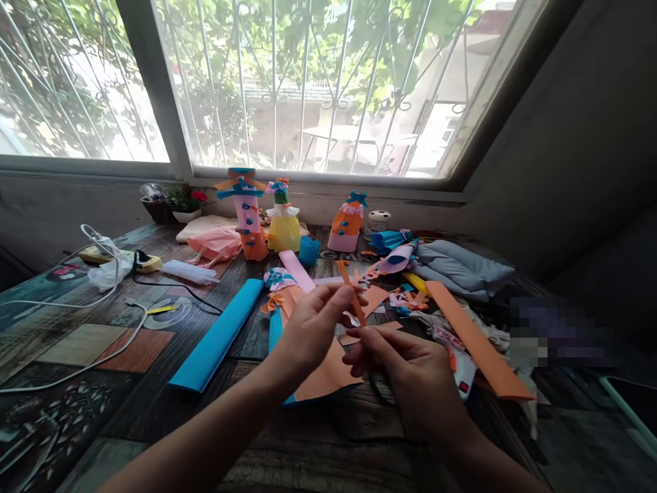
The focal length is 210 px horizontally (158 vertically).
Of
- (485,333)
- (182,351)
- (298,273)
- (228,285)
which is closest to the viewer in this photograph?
(182,351)

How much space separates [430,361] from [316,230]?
62.4cm

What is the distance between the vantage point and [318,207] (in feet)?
2.704

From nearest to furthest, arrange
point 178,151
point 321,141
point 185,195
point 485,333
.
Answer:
point 485,333 → point 178,151 → point 185,195 → point 321,141

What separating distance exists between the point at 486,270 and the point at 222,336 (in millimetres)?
581

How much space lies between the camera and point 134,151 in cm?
236.9

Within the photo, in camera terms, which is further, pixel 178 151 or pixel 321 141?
pixel 321 141

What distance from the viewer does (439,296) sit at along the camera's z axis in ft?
1.504

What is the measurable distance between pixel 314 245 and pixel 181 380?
391mm

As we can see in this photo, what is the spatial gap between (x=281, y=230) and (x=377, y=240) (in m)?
0.281

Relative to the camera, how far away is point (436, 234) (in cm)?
82.6

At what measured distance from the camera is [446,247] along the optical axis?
0.611 metres

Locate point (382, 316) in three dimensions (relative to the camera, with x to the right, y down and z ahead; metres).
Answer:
(0.101, 0.182, 0.437)

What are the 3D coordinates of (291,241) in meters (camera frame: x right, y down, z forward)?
(-0.106, -0.020, 0.595)

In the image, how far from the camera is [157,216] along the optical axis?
0.698 metres

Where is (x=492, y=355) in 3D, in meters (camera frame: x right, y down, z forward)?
(0.236, 0.211, 0.351)

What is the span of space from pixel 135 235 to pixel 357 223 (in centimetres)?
69.7

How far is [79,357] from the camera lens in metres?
0.279

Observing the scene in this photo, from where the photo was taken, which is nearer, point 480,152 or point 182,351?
point 182,351

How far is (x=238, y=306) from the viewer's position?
386mm

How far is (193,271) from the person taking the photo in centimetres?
44.1

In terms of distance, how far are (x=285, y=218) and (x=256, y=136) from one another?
412.5 cm

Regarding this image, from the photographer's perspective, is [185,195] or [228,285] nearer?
[228,285]
